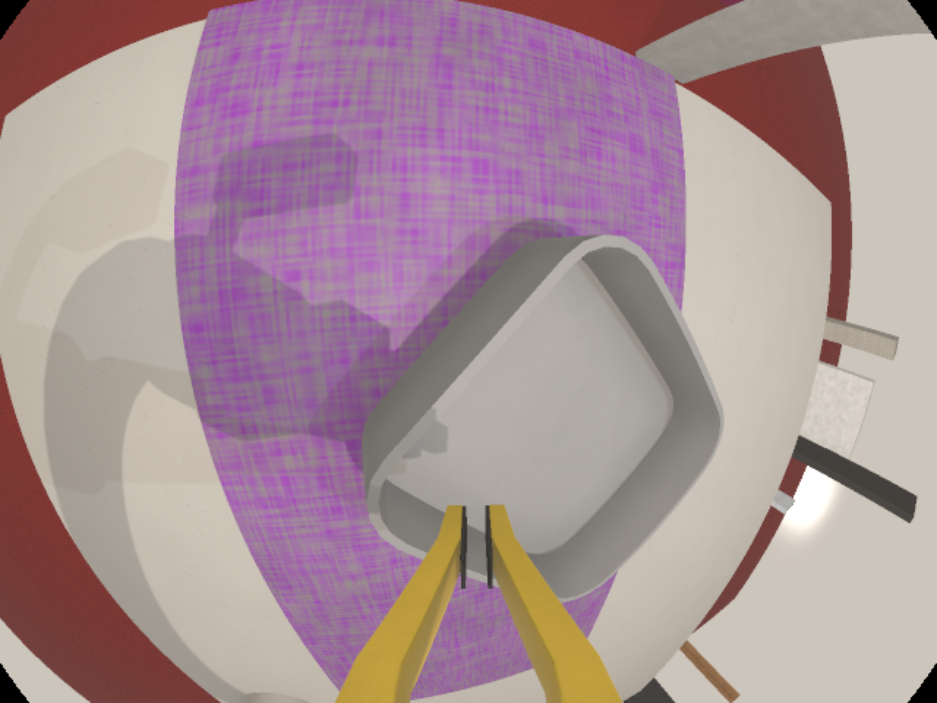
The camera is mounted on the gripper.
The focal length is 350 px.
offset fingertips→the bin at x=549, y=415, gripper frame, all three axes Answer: 5 centimeters to the right, 3 centimeters up, 8 centimeters forward.
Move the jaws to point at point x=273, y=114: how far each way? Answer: 10 centimeters to the left, 19 centimeters up.
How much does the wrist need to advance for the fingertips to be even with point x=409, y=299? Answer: 4 centimeters.
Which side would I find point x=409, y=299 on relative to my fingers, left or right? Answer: Left.
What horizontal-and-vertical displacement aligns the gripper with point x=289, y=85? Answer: 9 centimeters to the left, 21 centimeters up.
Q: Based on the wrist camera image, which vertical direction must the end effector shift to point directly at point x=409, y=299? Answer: Up.
